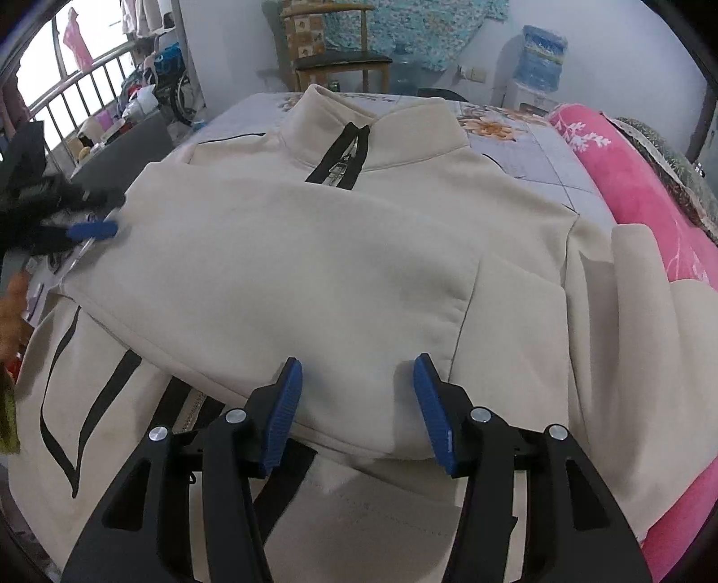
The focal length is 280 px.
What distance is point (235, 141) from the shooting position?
25.4cm

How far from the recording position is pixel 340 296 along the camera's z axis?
14.3 cm

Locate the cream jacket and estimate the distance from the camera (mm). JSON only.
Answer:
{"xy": [341, 269], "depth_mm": 151}

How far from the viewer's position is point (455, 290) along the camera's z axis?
132mm

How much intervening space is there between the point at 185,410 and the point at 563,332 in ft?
0.681

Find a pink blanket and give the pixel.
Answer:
(637, 197)

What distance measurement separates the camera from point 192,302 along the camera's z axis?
145 millimetres

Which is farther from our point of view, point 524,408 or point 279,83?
point 279,83

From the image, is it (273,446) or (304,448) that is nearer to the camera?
(273,446)

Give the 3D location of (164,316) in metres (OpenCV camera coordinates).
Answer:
(-0.118, 0.012, 0.141)

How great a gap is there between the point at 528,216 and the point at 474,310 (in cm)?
11.5

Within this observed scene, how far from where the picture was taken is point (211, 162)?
25.1 cm

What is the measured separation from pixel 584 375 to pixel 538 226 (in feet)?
0.386

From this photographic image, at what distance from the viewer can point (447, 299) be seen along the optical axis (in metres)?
0.132

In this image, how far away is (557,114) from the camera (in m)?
0.366

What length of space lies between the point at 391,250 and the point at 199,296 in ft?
0.382

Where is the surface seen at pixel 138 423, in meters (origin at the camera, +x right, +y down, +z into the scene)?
(-0.124, 0.073, 0.108)

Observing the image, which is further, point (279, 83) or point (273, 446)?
point (279, 83)

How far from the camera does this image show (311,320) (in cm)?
13.5

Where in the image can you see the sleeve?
(651, 341)
